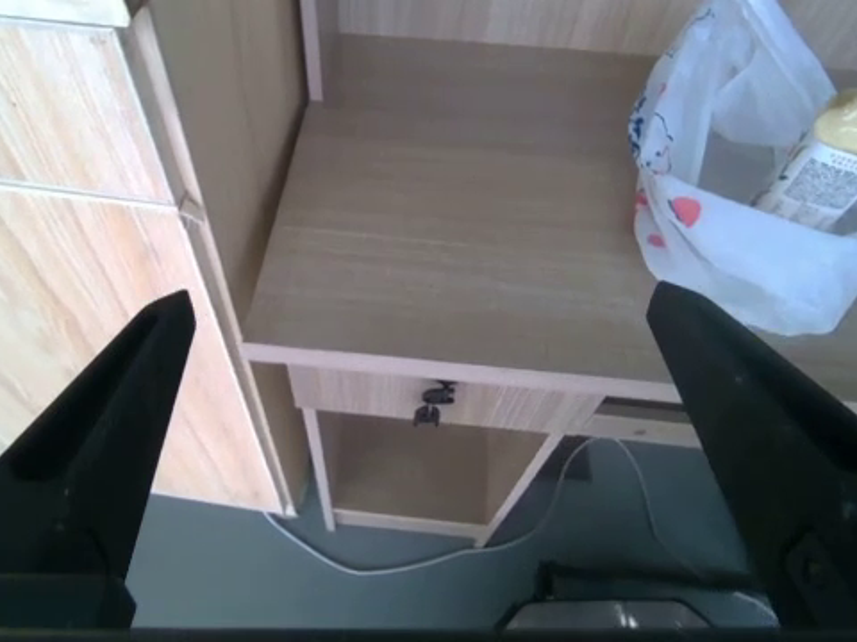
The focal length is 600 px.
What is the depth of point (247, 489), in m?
0.932
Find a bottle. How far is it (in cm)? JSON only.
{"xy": [847, 152], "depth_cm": 43.7}
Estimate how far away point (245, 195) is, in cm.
51.2
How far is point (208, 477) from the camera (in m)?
0.910
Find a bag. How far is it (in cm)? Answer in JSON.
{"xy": [740, 86], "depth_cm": 59.3}
